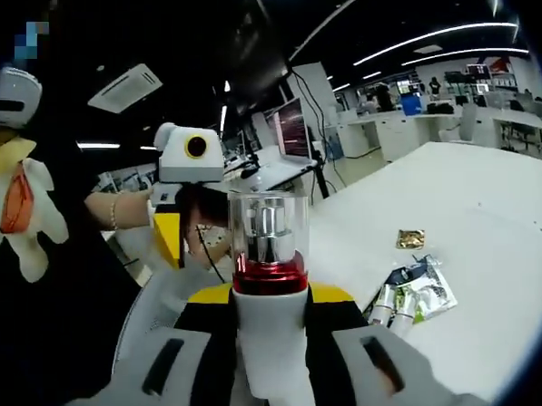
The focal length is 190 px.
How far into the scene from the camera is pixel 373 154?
335.3 centimetres

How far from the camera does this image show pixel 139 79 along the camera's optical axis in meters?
1.764

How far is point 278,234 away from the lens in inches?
3.35

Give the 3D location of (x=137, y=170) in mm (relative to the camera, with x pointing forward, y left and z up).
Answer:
(3986, 3400, 811)

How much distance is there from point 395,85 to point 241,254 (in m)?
6.344

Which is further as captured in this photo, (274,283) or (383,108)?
(383,108)

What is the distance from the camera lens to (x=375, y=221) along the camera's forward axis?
445mm

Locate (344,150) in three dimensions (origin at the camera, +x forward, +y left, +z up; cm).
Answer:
(365.3, -151.4, 107.5)

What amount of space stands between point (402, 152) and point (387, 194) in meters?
2.449

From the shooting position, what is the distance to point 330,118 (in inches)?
146.72

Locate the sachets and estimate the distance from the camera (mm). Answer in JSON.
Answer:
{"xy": [411, 294], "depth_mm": 205}

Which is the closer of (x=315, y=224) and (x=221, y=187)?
(x=221, y=187)

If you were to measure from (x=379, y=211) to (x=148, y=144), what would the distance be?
16.683 ft

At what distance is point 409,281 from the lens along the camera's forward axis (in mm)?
241

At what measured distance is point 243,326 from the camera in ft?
0.276

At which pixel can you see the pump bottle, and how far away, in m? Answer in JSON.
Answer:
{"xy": [270, 282], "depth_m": 0.083}

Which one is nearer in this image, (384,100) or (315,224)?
(315,224)

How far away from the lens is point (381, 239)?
0.376 meters

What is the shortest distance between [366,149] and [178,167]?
4.045 m
